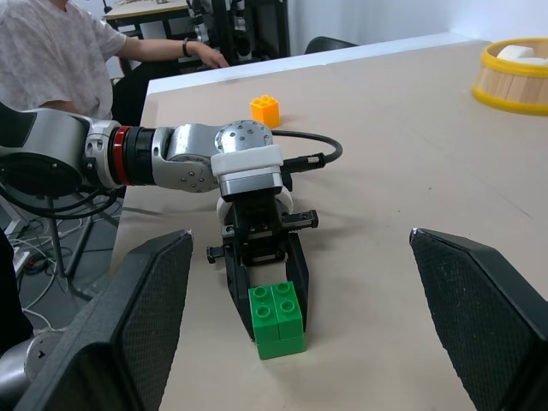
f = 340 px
Query: When the green cube near x=286, y=303 is moved to the orange-yellow cube near x=265, y=107, is the motion up or down in the image?
Result: up
Query: Is the green cube near x=286, y=303 too wide to fit between gripper fingers opened all the way to 3 cm? Return a boolean.
Result: false
Query: With respect to the camera, is the orange-yellow cube near x=265, y=107 moved farther or closer when it's brought to the green cube near x=286, y=303?
Result: closer
